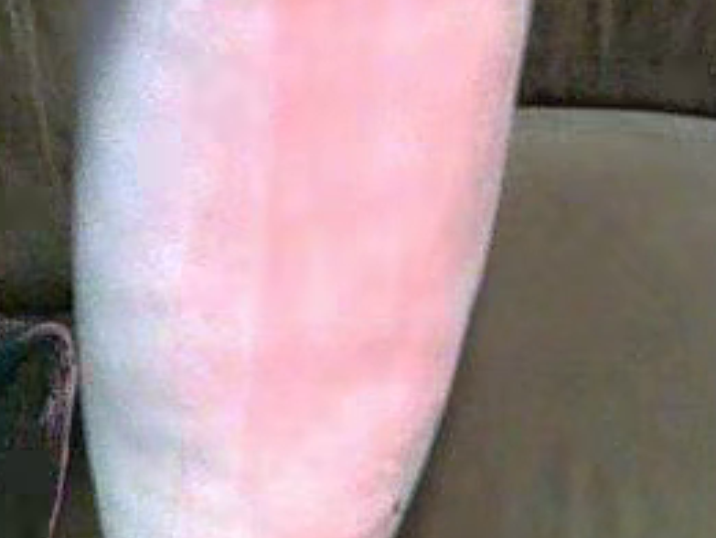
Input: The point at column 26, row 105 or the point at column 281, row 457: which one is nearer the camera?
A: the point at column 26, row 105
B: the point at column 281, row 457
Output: B: the point at column 281, row 457
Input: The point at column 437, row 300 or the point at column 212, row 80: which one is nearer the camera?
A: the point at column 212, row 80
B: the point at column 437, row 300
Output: A: the point at column 212, row 80
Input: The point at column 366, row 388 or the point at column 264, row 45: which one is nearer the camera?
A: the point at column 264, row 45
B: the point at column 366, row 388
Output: A: the point at column 264, row 45
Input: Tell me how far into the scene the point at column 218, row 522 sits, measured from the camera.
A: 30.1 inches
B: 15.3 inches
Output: B: 15.3 inches
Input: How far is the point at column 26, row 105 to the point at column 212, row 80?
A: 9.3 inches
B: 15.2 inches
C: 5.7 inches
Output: A: 9.3 inches
